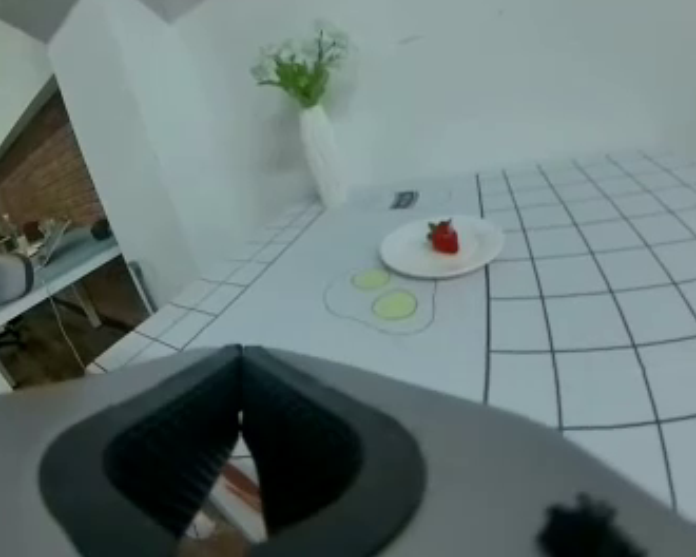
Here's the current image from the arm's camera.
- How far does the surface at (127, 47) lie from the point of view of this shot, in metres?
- 0.48 metres.
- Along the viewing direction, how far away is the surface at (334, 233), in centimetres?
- Estimated at 55 centimetres.
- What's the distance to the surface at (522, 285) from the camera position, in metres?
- 0.33 metres.
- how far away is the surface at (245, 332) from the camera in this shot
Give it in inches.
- Roughly 14 inches.
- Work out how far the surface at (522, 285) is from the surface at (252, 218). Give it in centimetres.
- 72 centimetres
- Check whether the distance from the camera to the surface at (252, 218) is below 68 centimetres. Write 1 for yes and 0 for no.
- 0
